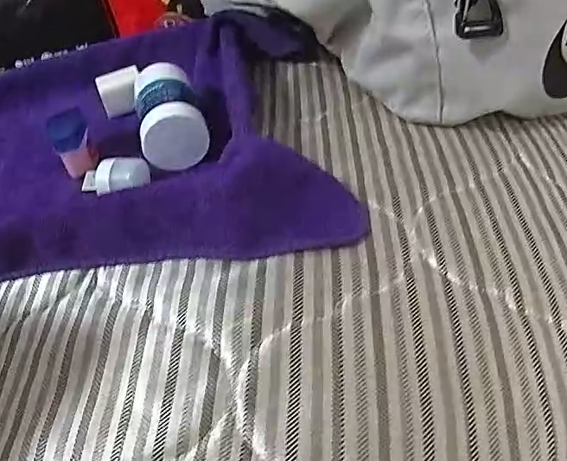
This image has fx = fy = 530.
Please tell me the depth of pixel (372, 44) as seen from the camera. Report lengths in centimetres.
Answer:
29.6 centimetres.
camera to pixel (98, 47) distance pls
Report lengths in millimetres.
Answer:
374 millimetres.
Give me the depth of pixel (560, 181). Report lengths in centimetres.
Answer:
27.3 centimetres.
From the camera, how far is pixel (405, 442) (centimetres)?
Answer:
16.9 centimetres.
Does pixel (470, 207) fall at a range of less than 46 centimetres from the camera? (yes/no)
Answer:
Yes.
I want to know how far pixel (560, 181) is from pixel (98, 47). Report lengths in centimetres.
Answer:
32.1 centimetres.
